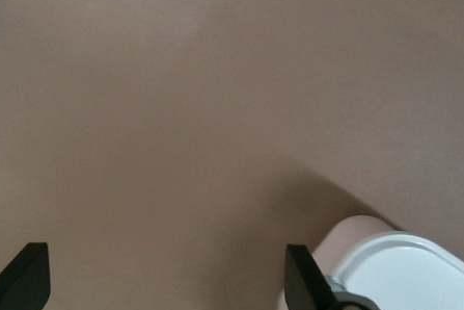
Q1. What's the hand-relative offset to the lid at x=413, y=280?
A1. right 22.4 centimeters, then down 11.8 centimeters, then forward 21.3 centimeters

